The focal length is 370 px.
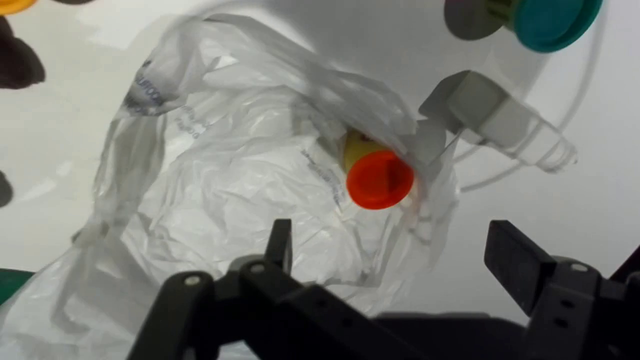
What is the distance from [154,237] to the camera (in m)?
0.323

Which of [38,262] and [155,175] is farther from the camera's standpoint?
[38,262]

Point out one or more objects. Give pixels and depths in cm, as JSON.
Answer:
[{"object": "bag", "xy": [240, 195], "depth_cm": 32.0}, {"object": "orange cup", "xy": [375, 172], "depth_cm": 27.4}, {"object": "white bottle", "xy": [507, 122], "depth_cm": 25.7}]

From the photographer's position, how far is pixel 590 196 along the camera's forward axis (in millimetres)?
401

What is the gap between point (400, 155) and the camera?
25.8cm

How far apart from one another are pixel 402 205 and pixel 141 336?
0.240 m

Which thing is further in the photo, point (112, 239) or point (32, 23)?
point (112, 239)

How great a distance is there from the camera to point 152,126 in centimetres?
26.6

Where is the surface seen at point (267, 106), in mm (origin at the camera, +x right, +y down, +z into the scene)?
(-41, -57, 273)

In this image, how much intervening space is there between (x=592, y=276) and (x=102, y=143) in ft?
1.001

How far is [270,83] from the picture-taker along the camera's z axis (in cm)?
26.3

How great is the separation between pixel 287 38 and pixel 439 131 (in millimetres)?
153

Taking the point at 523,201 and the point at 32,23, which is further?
the point at 523,201

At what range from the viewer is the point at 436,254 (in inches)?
16.60

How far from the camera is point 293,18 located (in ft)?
0.810

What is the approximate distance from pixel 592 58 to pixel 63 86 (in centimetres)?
40.2

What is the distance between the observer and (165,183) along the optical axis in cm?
29.3

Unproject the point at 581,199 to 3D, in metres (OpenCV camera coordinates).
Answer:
(0.284, 0.019, 0.403)
